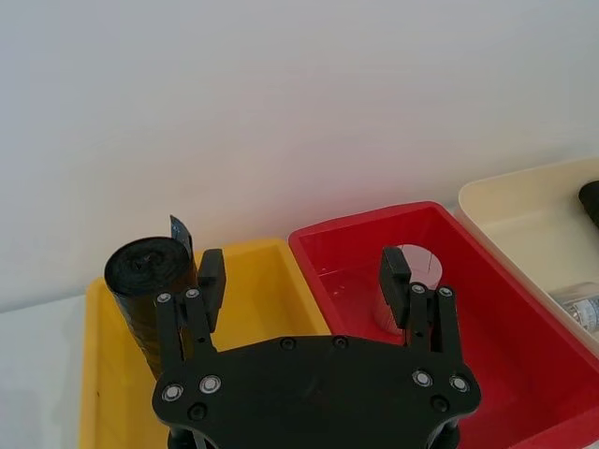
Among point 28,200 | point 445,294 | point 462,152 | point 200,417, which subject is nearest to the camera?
point 200,417

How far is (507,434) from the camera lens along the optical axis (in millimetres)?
319

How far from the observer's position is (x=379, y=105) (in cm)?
39.6

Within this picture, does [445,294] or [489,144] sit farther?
[489,144]

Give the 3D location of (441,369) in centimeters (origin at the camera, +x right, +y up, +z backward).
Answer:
(4.2, -4.2, -10.8)

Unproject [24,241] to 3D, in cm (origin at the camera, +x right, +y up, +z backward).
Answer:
(-27.4, -1.6, -36.4)

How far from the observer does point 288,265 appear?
14.41 inches

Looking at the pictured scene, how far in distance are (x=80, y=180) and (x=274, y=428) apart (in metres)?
0.333

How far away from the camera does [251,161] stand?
38.6cm

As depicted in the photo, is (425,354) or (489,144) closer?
(425,354)

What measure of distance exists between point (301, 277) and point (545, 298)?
8.67 inches

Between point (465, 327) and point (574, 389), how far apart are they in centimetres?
10.8

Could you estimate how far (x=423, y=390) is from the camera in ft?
0.331

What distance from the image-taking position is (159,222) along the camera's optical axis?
0.396 m

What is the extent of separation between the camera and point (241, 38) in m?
0.307

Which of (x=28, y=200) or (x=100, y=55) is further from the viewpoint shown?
(x=28, y=200)

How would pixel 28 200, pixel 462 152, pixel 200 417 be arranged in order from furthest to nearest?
pixel 462 152 > pixel 28 200 > pixel 200 417

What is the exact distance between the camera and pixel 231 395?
100 mm

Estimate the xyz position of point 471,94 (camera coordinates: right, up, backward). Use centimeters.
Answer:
(20.3, 15.4, -43.0)

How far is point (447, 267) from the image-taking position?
1.407 feet

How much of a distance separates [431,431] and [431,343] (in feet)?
0.148

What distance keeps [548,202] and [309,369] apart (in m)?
0.564

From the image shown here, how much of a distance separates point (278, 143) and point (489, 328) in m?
0.294
